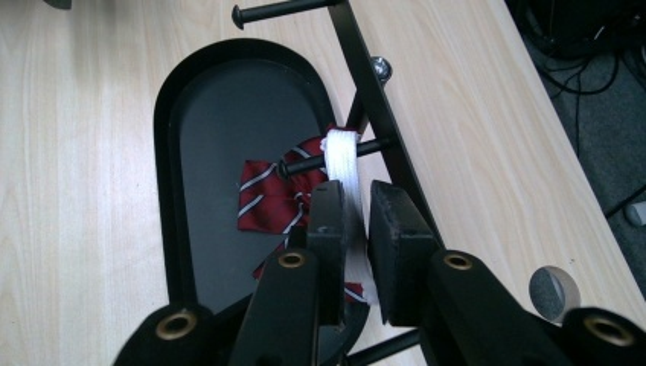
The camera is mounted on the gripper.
[request] What is the distance between the camera and pixel [130, 313] in centimeters? Tell me briefly.
[reply] Estimated at 26.0 cm.
[request] Tell me the distance from the camera to pixel [412, 23]. Give it in centimeters. Tell me briefly.
[reply] Depth: 37.0 cm.
[request] Depth to pixel [425, 57], please. Give it in centimeters. Answer in a sentence.
[reply] The camera is 35.8 cm from pixel [425, 57].
